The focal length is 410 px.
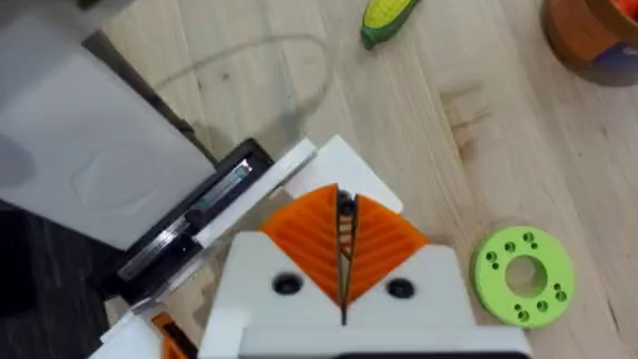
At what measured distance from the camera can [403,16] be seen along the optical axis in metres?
0.392

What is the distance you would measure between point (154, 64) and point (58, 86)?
0.997 ft

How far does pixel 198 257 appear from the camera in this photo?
0.689 feet

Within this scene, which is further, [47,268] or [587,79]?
[47,268]

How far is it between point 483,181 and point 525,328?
0.462 feet

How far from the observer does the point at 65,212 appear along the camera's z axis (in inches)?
6.13

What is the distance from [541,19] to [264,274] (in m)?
0.414

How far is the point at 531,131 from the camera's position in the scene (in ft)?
1.289

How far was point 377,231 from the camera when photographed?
16.6 centimetres

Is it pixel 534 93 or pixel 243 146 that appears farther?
pixel 534 93

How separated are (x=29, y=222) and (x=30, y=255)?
0.101 meters

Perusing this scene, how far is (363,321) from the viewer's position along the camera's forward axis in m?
0.121

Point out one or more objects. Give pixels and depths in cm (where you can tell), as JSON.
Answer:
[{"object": "small dark screw", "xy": [347, 207]}, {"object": "orange bucket", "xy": [595, 26], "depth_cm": 33.1}, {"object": "yellow vegetable", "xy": [392, 6], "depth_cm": 37.9}, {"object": "holder", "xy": [310, 163], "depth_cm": 21.3}, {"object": "flat green ring disc", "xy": [524, 273]}]

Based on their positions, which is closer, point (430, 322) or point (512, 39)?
point (430, 322)

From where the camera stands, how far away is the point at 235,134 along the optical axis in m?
0.397

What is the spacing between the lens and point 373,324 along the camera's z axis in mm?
120

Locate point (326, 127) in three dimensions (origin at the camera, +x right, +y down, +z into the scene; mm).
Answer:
(7, -51, 396)

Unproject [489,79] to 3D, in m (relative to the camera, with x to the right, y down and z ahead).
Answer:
(0.171, -0.101, 0.400)
